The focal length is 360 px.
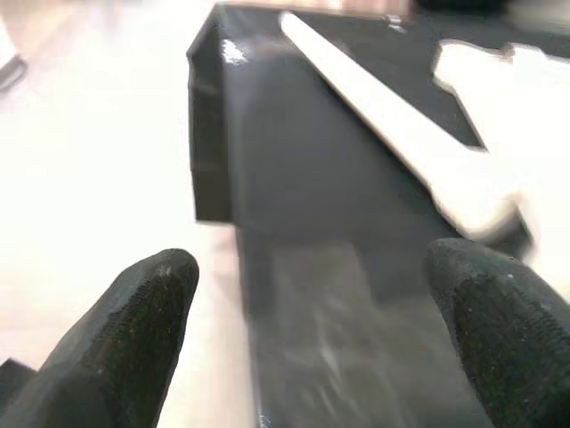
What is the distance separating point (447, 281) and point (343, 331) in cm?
13.6

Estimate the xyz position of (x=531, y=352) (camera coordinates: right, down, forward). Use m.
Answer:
(0.042, 0.024, 0.063)

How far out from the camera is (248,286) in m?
0.230

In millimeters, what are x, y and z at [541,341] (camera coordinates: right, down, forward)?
(43, 22, 62)

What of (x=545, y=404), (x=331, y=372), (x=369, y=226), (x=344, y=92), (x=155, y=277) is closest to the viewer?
(x=545, y=404)

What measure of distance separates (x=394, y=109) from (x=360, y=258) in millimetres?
139

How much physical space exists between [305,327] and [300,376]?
1.13 inches

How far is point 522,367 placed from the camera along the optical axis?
64 millimetres

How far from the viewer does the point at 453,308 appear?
0.278 ft

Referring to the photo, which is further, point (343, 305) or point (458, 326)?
point (343, 305)

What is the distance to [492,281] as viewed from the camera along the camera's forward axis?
0.074 meters

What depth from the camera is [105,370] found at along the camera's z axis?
6.0 cm

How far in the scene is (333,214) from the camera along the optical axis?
0.278 m

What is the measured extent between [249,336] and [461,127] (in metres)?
0.260

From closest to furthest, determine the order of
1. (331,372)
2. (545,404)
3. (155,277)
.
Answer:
(545,404) < (155,277) < (331,372)

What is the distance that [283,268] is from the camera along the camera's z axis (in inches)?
9.49

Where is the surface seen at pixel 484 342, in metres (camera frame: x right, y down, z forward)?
(0.040, 0.026, 0.074)

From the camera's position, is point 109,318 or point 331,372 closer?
point 109,318

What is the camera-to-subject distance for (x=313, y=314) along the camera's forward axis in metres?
0.220

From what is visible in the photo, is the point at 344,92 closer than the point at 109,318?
No

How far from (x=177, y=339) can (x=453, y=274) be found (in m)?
0.067

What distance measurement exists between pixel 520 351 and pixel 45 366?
0.269 ft

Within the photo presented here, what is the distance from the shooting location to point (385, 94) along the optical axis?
32.8cm
